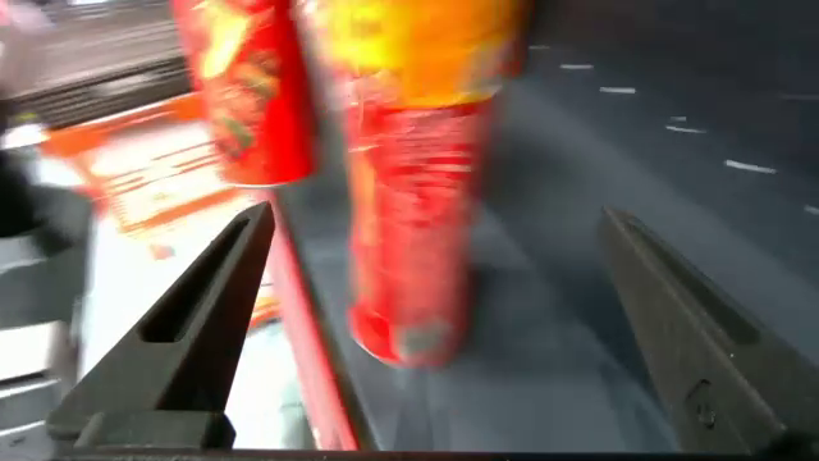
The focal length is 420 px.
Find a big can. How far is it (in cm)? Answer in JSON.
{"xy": [243, 90], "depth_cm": 24.4}
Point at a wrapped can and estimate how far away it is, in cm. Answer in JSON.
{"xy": [410, 231], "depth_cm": 20.0}
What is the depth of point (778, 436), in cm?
6.3
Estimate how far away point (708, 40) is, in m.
0.278
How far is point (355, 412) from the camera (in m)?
0.232
